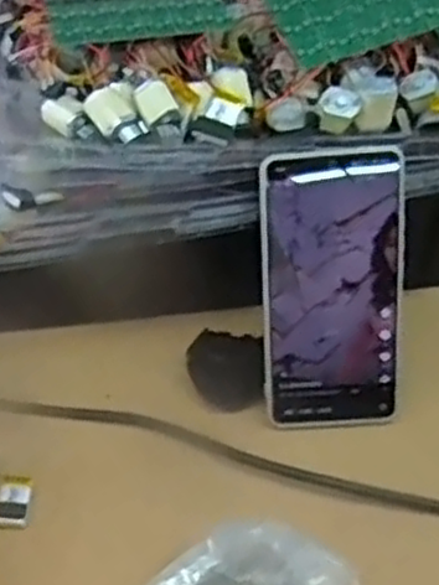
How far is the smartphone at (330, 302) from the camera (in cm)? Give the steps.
Edges: (330, 149), (338, 425)
Real size across the line of sight ≈ 16.2 cm
Size in the image = √((338 - 330)² + (425 - 149)²) = 276 px
Focal length ≈ 850 px
Distance = focal length · real size / size in the image = 850 · 16.2 / 276 = 49.9 cm
